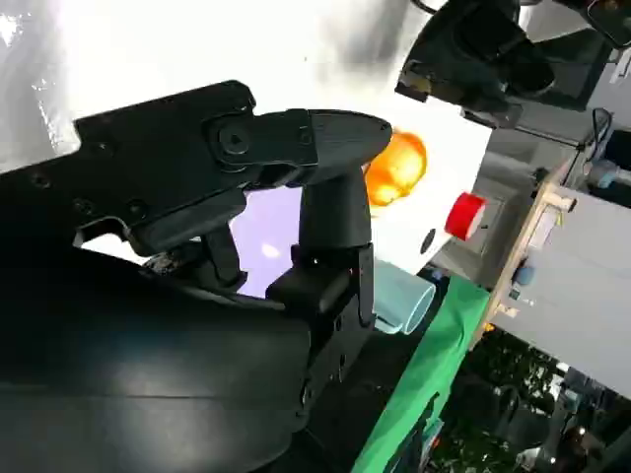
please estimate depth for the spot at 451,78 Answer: 285 mm.
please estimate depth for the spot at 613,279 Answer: 2120 mm.
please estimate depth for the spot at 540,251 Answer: 2266 mm.
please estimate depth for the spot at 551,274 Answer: 2283 mm.
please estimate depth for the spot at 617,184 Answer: 2253 mm.
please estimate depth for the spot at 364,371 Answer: 943 mm.
